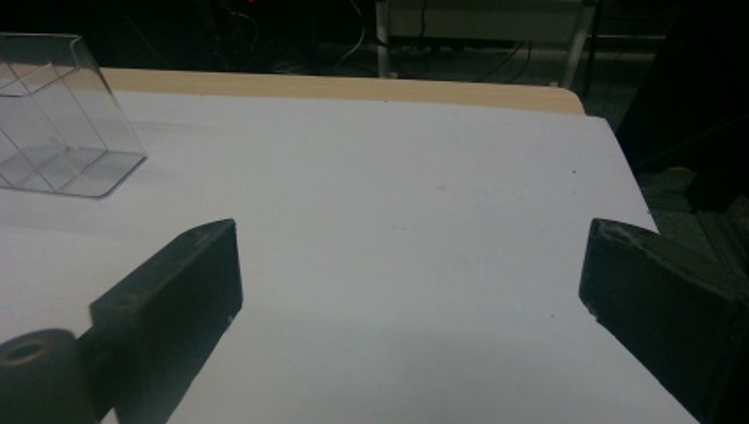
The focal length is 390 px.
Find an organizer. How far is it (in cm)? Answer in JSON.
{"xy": [52, 124], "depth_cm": 24.1}
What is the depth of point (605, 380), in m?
0.176
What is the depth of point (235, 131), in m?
0.345
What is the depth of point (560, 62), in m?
1.826
